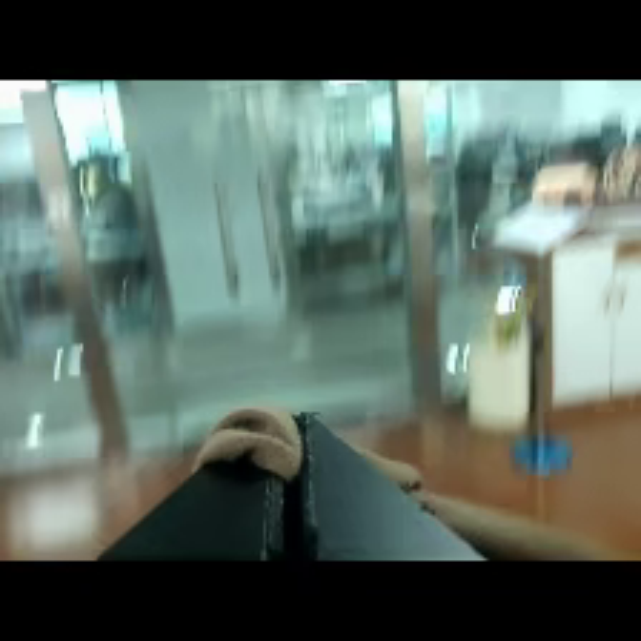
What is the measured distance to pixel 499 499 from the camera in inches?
50.14
